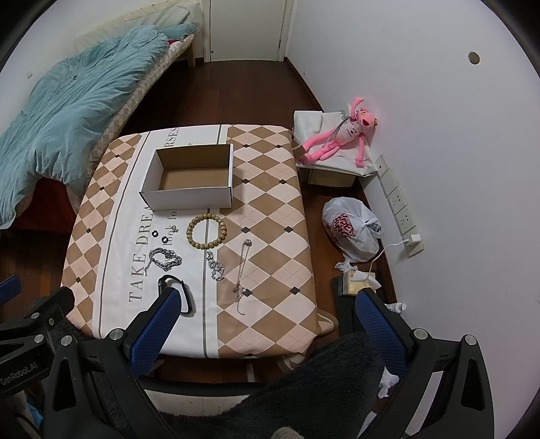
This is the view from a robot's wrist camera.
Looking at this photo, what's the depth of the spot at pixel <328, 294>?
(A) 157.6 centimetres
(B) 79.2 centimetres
B
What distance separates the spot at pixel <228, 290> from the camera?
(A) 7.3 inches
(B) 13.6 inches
B
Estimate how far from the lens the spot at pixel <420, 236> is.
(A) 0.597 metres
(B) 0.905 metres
A
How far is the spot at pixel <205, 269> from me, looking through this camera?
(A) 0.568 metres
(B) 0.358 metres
B
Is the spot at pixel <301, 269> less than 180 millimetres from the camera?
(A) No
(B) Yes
A
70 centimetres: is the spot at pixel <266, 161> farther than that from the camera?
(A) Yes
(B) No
B
